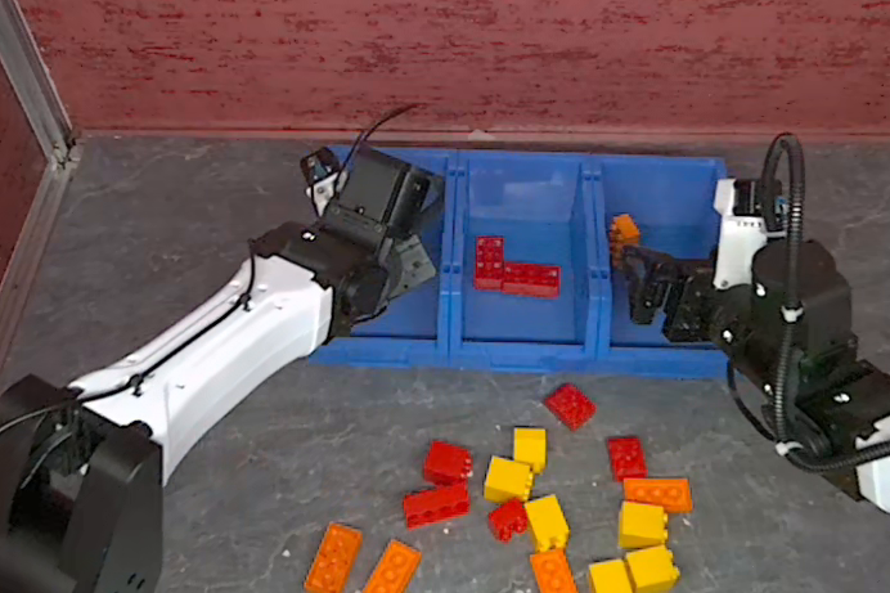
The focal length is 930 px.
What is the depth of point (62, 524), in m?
0.494
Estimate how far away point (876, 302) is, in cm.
108.0
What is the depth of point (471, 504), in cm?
91.7
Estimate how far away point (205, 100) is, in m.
1.238
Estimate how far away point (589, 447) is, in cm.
96.6
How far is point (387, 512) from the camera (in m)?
0.916
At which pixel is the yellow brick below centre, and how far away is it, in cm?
(551, 528), 88.6 cm
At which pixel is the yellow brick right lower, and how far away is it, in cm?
(652, 570), 85.6 cm
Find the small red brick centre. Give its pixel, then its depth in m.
(511, 519), 0.888 m
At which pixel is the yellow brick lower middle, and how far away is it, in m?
(610, 580), 0.851 m
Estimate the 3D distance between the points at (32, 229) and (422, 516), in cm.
66.2
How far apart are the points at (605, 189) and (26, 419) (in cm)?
70.0
